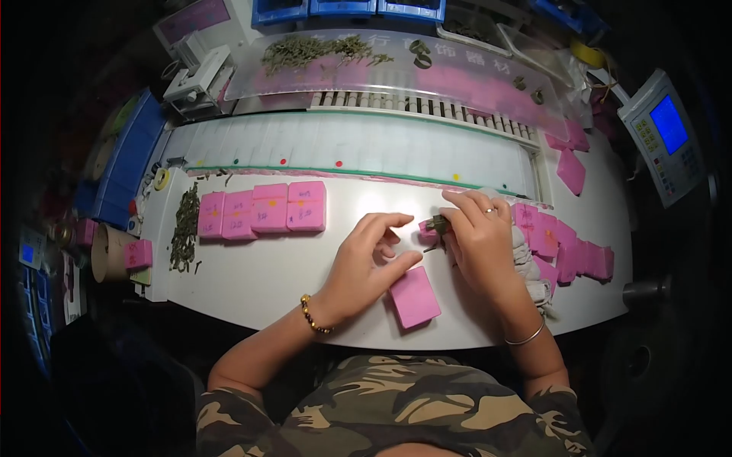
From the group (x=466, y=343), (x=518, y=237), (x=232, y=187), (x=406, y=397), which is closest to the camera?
(x=406, y=397)

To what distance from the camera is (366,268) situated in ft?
0.787

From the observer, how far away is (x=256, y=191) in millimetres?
318

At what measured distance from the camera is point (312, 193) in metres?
0.324

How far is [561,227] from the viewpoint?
33.1cm

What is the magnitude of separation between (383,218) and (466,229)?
0.096 meters

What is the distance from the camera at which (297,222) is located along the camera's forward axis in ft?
1.039

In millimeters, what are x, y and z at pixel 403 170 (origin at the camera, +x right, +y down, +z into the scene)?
(54, -94, 361)

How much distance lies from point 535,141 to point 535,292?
34.7 centimetres

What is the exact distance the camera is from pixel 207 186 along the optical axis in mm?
359

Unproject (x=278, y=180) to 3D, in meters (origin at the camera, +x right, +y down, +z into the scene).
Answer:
(-0.148, -0.079, 0.359)

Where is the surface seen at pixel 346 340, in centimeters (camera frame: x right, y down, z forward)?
(-3.3, 16.5, 31.7)

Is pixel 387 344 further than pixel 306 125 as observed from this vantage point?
No

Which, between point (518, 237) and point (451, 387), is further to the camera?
point (518, 237)

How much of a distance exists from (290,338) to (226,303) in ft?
0.694

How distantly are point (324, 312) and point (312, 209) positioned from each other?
5.85 inches

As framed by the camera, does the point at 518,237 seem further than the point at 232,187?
No

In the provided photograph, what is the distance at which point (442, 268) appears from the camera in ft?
1.097

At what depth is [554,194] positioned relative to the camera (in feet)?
1.216

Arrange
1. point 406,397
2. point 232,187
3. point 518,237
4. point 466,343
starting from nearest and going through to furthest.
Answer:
1. point 406,397
2. point 518,237
3. point 466,343
4. point 232,187

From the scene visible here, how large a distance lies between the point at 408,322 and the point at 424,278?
0.062m

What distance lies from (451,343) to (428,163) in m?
0.291

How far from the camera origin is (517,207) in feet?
1.095
